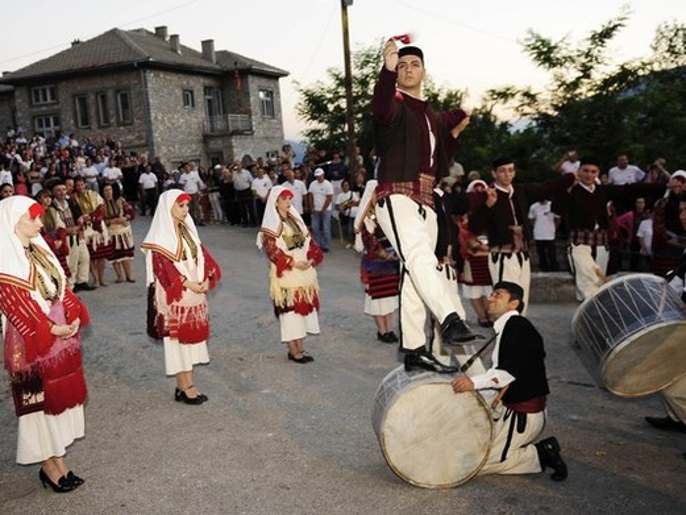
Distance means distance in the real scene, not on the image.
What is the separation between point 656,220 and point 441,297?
5905 mm

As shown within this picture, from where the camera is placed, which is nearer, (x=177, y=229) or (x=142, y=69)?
(x=177, y=229)

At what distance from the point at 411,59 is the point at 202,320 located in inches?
138

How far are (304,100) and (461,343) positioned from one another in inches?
1131

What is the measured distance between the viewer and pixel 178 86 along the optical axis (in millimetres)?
37996

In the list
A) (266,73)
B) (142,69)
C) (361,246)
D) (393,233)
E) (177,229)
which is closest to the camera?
(393,233)

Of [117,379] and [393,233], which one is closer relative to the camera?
[393,233]

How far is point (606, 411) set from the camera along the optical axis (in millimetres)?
5920

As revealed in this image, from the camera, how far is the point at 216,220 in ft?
75.1

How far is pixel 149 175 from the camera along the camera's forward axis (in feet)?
78.3

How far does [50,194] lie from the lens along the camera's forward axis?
1111cm

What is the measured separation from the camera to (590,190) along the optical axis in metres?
8.63

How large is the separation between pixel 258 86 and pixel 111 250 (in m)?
32.0

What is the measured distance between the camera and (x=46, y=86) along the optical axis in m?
37.8

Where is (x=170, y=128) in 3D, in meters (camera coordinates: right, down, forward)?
(-9.82, -7.35, 37.06)

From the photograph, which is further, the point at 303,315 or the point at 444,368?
the point at 303,315

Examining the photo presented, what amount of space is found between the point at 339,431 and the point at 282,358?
7.89 feet

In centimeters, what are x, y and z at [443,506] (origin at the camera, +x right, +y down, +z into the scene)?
(67, 166, 430)

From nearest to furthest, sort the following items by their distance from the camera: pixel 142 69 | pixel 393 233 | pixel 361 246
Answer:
pixel 393 233 → pixel 361 246 → pixel 142 69

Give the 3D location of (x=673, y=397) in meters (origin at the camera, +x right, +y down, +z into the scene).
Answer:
(2.50, 1.05, 4.86)

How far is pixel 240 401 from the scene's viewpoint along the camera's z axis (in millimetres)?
6658

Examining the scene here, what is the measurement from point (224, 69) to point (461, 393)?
3994cm

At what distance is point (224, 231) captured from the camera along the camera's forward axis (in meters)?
20.4
